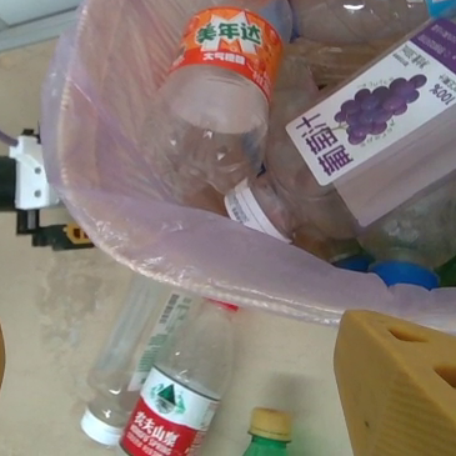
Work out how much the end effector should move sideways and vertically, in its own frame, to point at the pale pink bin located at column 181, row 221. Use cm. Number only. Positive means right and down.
(0.4, 3.0)
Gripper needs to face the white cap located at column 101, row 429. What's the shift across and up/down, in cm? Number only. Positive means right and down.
(-5.8, 32.5)
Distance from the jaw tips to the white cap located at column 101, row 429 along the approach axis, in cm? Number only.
19.9
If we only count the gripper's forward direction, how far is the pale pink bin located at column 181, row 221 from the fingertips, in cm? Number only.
8.1
